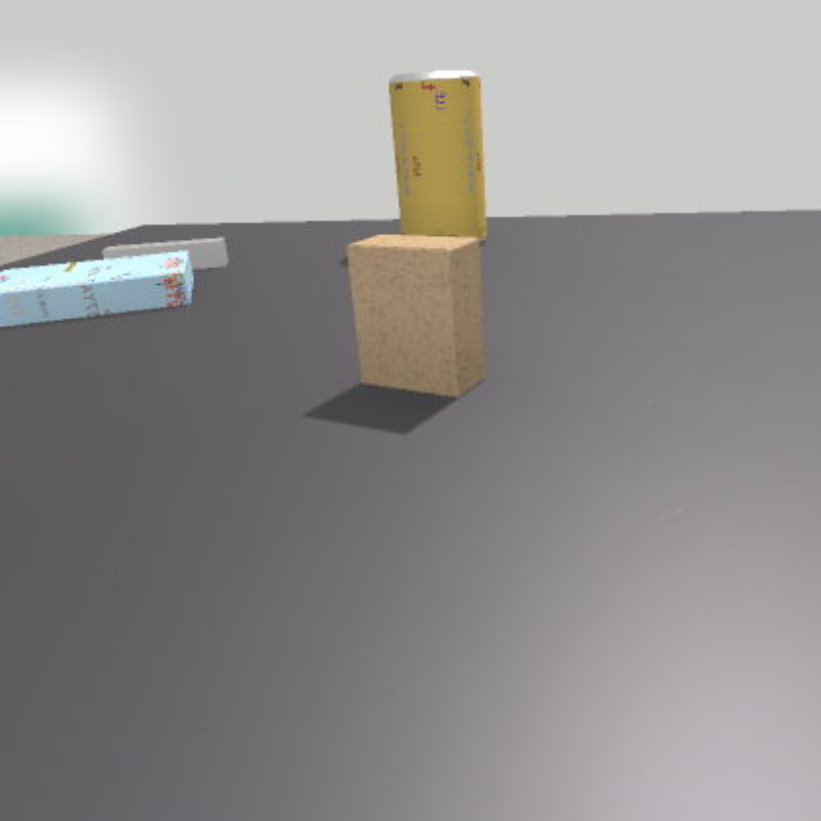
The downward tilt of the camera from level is 22°.
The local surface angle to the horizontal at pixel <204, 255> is 90°.
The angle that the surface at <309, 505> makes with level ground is 0°.
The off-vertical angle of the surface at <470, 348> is 0°.
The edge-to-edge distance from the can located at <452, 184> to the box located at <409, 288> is 257 millimeters.
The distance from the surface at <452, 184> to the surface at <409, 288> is 291 millimeters.
